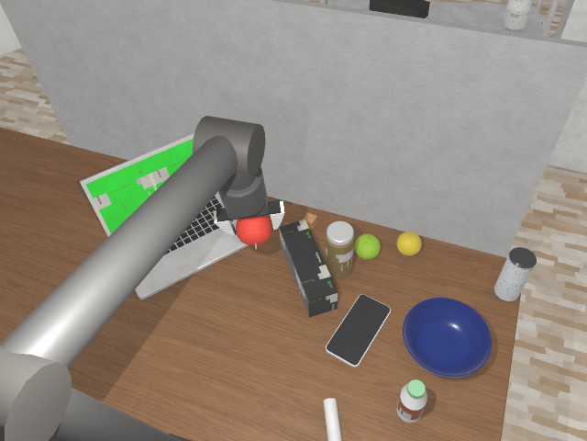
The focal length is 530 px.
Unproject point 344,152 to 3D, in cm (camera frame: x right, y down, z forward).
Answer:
(15.1, -20.0, 156.7)

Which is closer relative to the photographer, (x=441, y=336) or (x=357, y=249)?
(x=441, y=336)

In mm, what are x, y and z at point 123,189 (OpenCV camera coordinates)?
(-402, -73, 1243)

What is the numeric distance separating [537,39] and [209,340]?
0.94 m

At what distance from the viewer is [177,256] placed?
4.129ft

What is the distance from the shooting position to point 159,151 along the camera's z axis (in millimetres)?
1239

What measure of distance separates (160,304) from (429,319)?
1.952 feet

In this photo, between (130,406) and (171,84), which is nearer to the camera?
(130,406)

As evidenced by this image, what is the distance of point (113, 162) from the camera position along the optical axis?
59.05 inches

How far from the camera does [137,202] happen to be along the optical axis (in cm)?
128.2

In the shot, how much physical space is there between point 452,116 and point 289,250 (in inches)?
21.68

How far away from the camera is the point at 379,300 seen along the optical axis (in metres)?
1.17

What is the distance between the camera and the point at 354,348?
3.574 ft

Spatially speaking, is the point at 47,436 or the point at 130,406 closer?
the point at 47,436

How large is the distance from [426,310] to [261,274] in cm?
37.8

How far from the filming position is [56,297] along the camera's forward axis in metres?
0.42

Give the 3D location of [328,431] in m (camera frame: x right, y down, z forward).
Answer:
(0.065, 0.389, 0.973)

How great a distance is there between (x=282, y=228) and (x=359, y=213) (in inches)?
23.04

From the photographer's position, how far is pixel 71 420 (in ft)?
1.41

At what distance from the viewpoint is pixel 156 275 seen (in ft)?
4.03

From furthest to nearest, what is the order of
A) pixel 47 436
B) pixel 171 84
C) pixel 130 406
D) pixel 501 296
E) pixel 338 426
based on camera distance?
pixel 171 84, pixel 501 296, pixel 130 406, pixel 338 426, pixel 47 436

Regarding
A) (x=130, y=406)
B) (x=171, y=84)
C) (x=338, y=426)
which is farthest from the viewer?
(x=171, y=84)

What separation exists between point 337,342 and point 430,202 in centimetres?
66.0
